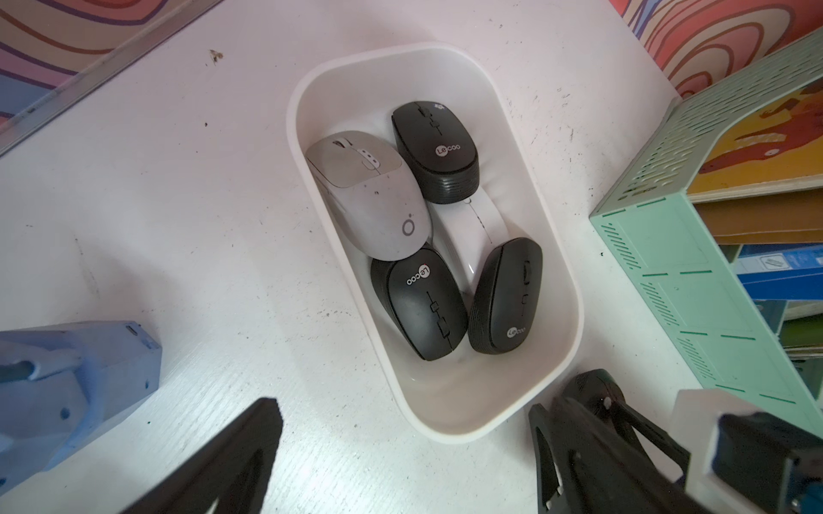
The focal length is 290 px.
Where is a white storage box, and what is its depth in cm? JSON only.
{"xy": [341, 104], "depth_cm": 22.1}
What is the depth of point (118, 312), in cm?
18.5
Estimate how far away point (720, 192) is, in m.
0.27
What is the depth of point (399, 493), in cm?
22.7
